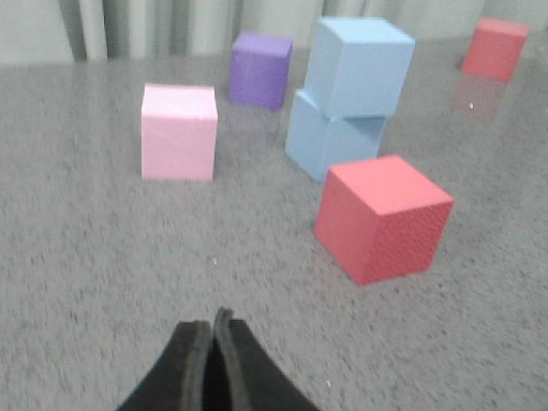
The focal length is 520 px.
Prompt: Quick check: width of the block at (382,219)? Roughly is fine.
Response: 8 centimeters.

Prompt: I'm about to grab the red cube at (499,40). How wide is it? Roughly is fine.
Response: 6 centimeters.

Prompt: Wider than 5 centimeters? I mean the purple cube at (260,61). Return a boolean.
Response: True

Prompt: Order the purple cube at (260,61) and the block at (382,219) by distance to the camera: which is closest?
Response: The block.

